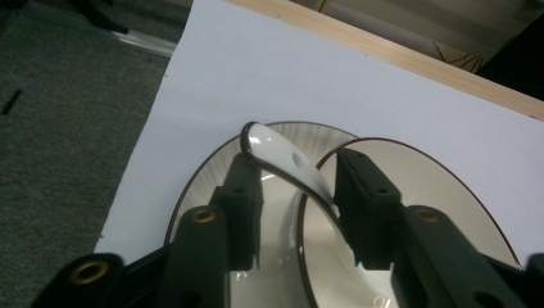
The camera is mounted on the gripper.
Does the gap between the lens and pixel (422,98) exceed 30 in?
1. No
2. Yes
1.

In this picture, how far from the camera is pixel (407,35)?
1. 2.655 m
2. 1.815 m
2.

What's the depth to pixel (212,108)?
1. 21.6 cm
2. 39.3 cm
1.

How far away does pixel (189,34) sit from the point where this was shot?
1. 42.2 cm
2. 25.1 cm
2.

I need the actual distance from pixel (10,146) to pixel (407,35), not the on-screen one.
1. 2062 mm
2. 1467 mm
1.

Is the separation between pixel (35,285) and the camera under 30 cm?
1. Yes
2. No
2.

